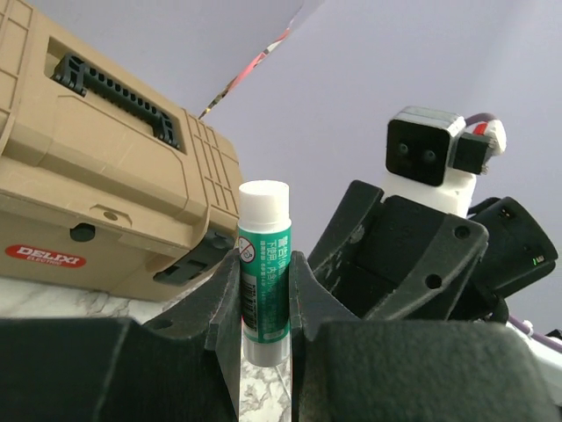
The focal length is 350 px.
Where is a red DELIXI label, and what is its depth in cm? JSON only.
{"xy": [26, 252], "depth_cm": 36.3}
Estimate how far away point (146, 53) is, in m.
0.647
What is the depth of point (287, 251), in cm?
12.5
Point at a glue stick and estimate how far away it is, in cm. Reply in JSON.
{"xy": [264, 223], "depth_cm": 11.8}
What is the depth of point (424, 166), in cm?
21.4
